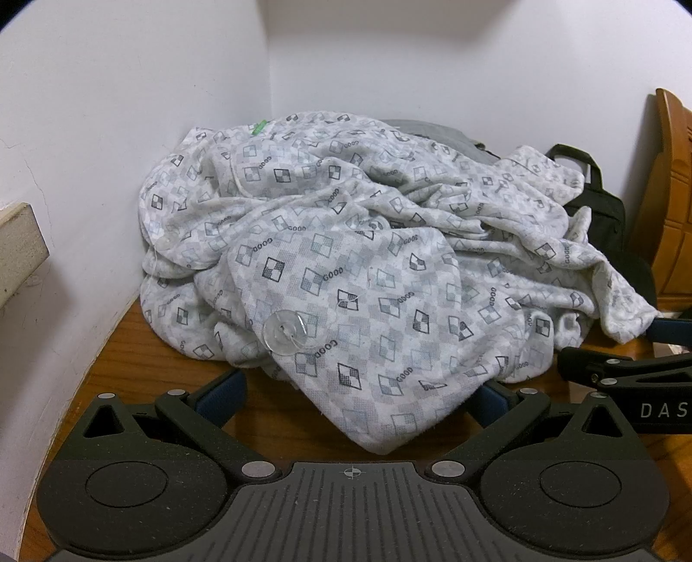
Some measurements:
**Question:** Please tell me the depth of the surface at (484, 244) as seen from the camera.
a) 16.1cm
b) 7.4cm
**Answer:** a

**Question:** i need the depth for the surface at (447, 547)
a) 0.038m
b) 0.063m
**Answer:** a

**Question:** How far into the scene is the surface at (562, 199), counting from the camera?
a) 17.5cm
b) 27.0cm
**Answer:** b

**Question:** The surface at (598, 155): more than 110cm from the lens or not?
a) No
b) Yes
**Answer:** a

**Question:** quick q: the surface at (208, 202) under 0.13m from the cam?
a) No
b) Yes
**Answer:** a

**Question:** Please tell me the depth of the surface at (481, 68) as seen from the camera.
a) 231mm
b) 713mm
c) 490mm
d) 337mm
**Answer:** c

